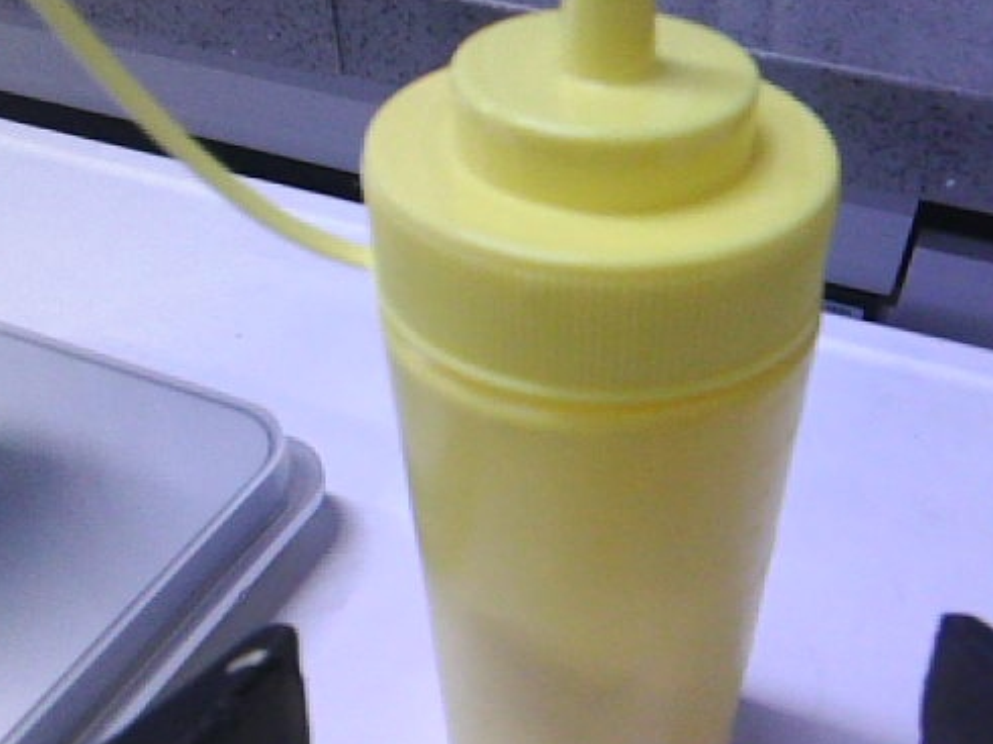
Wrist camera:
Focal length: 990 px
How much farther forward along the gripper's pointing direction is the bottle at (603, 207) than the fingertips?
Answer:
~1.7 centimeters
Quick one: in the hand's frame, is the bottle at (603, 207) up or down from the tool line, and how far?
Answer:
5.4 centimeters up
